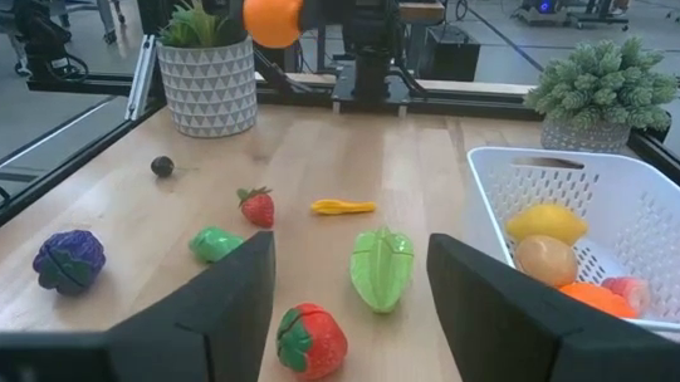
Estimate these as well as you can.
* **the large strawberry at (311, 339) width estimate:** 0.045 m.
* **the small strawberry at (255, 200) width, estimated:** 0.031 m.
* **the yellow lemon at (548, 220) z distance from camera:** 0.349 m.
